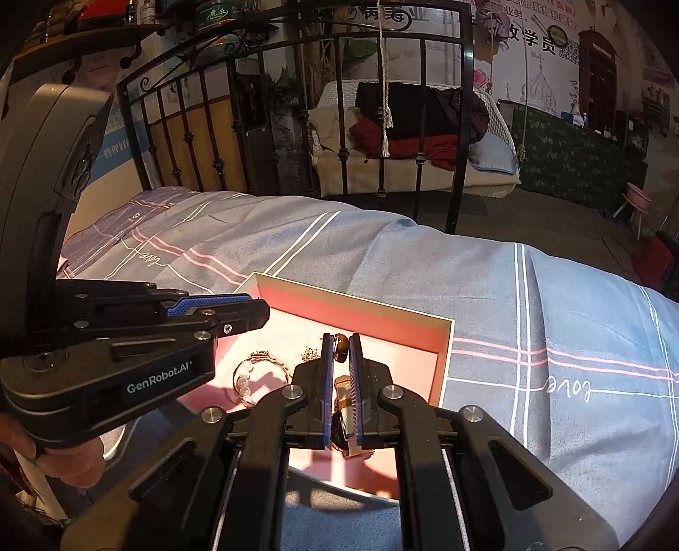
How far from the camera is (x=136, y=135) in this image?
2.512 ft

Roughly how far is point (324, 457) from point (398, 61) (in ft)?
8.327

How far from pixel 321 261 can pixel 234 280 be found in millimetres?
116

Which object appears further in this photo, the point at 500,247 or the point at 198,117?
the point at 198,117

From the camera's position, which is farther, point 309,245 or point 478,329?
point 309,245

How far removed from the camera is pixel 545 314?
231 millimetres

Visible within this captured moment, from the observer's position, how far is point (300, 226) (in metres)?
0.380

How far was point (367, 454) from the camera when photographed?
15.6 cm

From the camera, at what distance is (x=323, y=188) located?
4.035 feet

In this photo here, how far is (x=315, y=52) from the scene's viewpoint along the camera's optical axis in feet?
4.666

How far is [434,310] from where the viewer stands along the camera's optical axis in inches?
10.49

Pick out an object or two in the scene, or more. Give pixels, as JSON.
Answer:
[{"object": "brown stone ring", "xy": [340, 350]}]

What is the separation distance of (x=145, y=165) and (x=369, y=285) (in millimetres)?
1186

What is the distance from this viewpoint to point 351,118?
1349 millimetres

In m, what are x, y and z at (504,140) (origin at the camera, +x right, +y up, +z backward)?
(0.942, 0.759, -1.115)

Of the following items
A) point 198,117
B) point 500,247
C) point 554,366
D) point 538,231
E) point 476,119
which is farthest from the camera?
point 538,231

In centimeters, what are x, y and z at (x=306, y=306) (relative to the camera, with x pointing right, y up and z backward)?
(-3.1, -3.2, -25.9)

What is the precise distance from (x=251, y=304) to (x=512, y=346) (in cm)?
24.7
